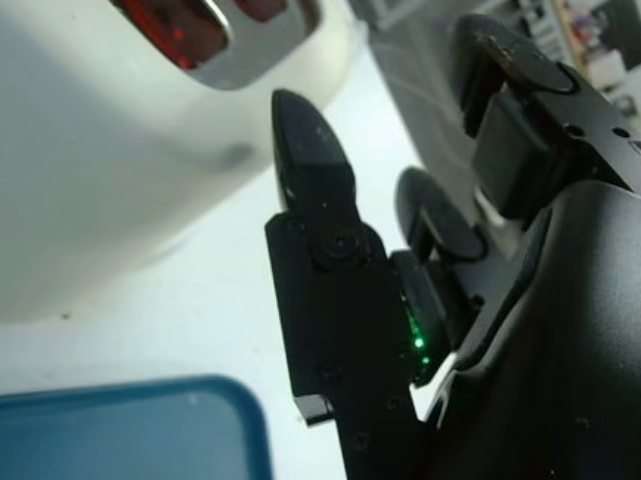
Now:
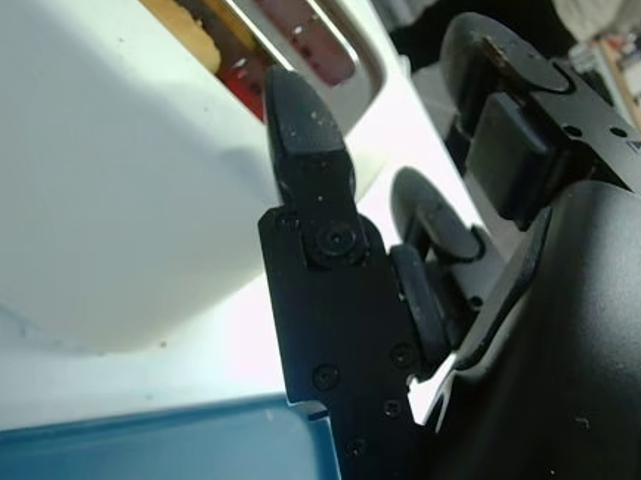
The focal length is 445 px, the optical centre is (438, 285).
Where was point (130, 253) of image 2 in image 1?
[2, 200]
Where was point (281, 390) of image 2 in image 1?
[209, 372]
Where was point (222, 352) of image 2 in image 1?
[139, 327]
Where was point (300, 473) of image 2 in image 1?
[226, 461]
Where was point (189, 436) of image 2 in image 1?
[94, 420]
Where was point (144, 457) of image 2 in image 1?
[37, 442]
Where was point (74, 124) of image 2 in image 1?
out of view
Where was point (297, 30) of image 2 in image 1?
out of view
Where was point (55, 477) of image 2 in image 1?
out of view
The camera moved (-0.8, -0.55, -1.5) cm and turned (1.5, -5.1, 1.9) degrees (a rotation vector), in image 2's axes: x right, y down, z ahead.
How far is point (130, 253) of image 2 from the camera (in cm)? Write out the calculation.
In image 1: (2, 200)
Lens distortion: too large to triangulate
Estimated depth: about 14.3 cm
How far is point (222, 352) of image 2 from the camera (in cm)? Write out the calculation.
In image 1: (139, 327)
Lens distortion: small
Corrected for the turn = (139, 327) rotated by (-1.5, 5.1, -1.9) degrees = (194, 345)
Disparity in x = 194 - 222 = -28 px
Pixels from centre = 194 - 438 = -244 px
Depth = (focal length * move right - pixels from centre * move ahead) / disparity = (445 * (-0.8) - (-244) * (-1.5)) / (-28) = (-356 - 366) / (-28) = -722 / (-28) = 25.8 cm
